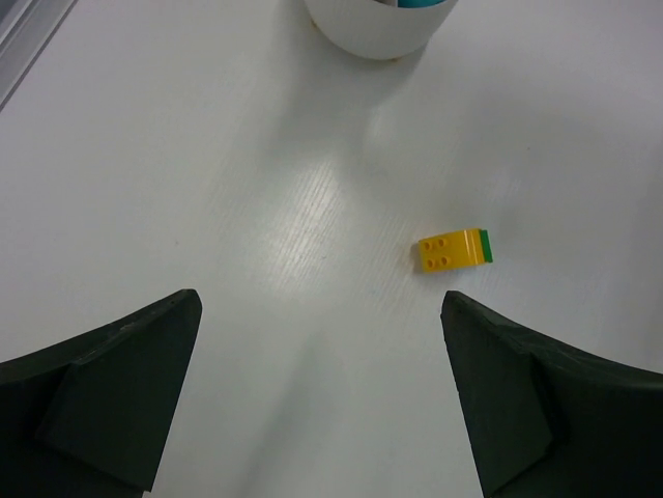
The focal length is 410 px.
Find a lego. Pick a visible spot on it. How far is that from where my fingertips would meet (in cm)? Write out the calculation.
Where the fingertips would meet: pixel (318, 299), depth ≈ 14.9 cm
Lego: pixel (466, 248), depth ≈ 35.1 cm
Ahead = object depth − fingertip depth = 35.1 − 14.9 = 20.2 cm
Right of the fingertips ≈ 12.1 cm
Down from the fingertips ≈ -2.2 cm
Straight-line distance = √(ahead² + right² + down²) = √(20.2² + 12.1² + (-2.2)²) = 23.6 cm
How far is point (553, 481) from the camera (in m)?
0.077
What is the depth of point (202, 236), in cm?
36.3
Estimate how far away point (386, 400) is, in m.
0.376
